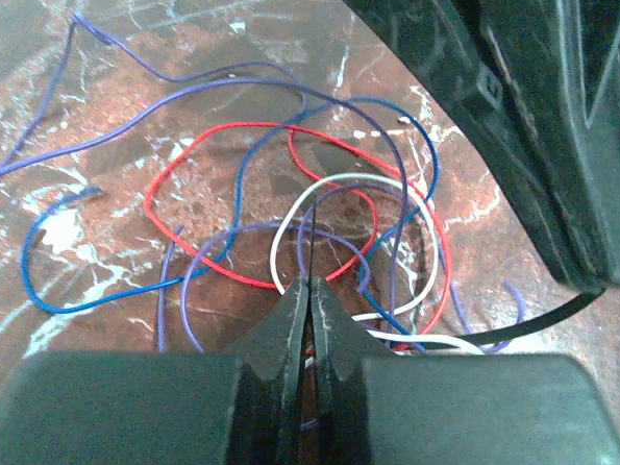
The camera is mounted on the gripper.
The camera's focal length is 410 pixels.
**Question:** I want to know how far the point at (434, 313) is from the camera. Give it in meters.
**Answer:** I'd say 0.163 m.

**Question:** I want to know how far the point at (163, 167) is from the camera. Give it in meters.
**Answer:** I'd say 0.193 m.

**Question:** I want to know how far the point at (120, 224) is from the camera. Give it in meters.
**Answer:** I'd say 0.174 m.

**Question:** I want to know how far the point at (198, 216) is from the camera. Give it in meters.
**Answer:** I'd say 0.179 m.

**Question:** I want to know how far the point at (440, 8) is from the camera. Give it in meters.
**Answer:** I'd say 0.086 m.

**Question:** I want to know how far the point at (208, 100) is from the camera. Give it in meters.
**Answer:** I'd say 0.221 m.

